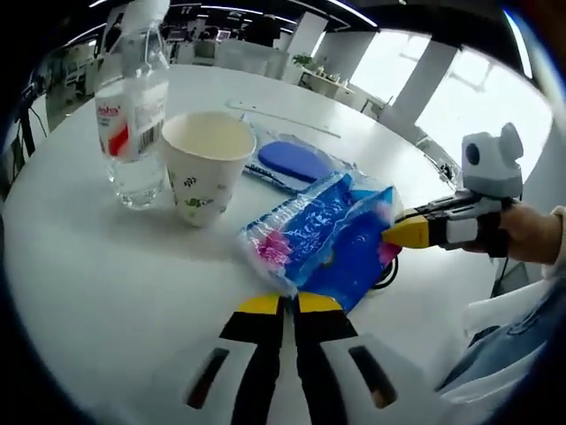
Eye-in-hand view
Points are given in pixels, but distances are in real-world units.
Question: need distance the point at [358, 118] to the point at [235, 95]
Answer: approx. 63.9 cm

Question: At which pixel can you see a crinkly blue plastic packet, and how far away, in centimeters? Not visible? Then just say absent.
Answer: [323, 238], 14.3 cm

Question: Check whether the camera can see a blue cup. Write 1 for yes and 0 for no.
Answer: 0

Question: Distance of the paper cup from the lens? Not visible? Then just say absent.
Answer: approx. 10.0 cm

